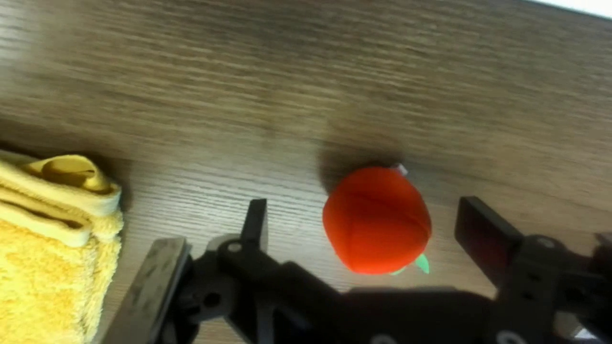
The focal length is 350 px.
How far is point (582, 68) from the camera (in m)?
0.146
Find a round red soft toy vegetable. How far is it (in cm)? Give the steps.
Pixel: (375, 225)
Opposite edges: (323, 222), (430, 217)
Apparent size = √((430 - 323)² + (222 - 217)²) = 107 px
Real size ≈ 4.8 cm
Depth = focal length · real size / apparent size = 350 · 4.8 / 107 = 15.7 cm
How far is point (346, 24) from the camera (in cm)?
13.5
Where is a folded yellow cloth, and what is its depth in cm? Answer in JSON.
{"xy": [43, 267], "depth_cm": 19.1}
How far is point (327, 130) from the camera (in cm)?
16.3
